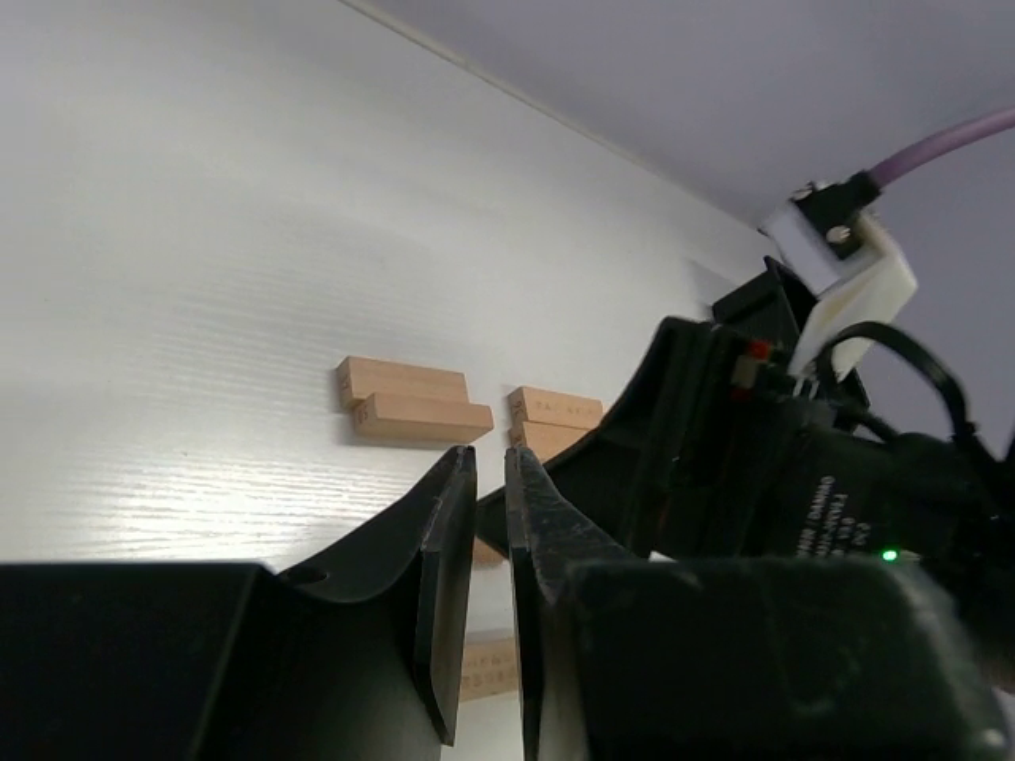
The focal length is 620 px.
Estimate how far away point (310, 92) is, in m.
0.413
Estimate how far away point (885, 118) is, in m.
0.737
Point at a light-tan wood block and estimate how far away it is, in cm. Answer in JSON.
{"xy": [487, 661], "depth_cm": 29.9}
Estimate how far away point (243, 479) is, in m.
0.276
